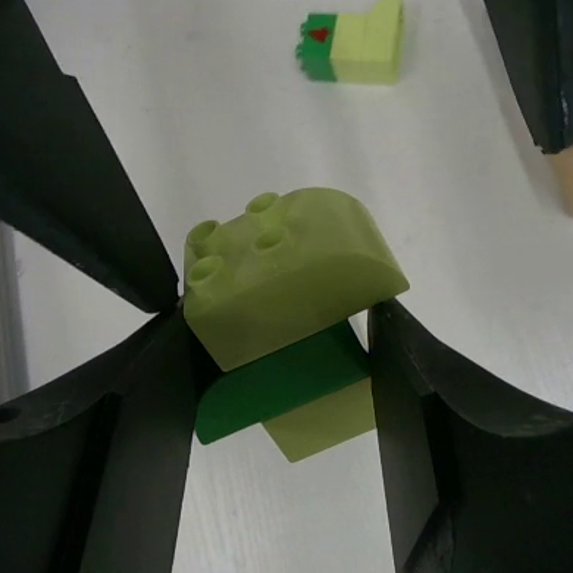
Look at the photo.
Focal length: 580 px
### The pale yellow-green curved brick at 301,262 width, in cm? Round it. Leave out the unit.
5

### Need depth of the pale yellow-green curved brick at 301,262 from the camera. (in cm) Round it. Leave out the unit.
12

